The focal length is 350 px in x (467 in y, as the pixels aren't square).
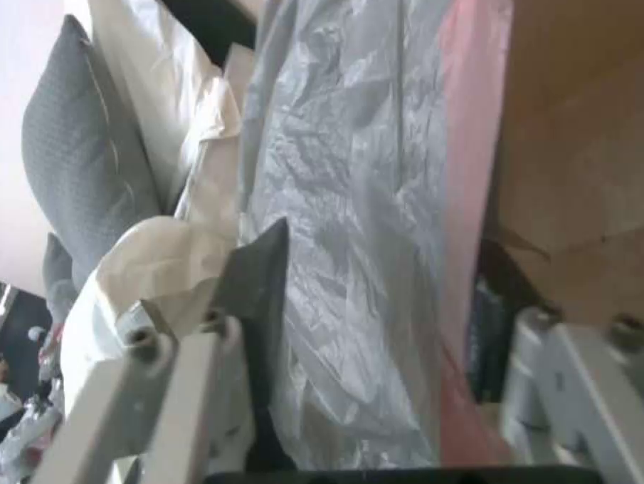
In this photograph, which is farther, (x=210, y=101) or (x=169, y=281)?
(x=210, y=101)

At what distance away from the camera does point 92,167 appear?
458 millimetres

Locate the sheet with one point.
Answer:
(341, 195)

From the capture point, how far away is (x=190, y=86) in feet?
1.703

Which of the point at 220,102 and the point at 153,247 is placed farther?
the point at 220,102

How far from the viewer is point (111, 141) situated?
1.522 feet

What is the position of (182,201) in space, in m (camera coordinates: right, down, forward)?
(-0.183, -0.040, 0.456)

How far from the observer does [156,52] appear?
510 mm

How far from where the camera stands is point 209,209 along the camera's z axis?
0.469 m

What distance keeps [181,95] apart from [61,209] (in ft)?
0.653

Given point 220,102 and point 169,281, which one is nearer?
point 169,281

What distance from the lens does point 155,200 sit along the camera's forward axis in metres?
0.504

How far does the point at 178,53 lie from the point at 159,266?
0.950 feet

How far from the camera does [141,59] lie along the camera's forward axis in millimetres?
501

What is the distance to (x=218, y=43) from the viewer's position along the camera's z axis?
645 millimetres

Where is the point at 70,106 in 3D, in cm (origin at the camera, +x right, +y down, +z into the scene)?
(-32.5, -13.1, 44.8)

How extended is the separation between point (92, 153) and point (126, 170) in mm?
42

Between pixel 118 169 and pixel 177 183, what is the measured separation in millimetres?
82
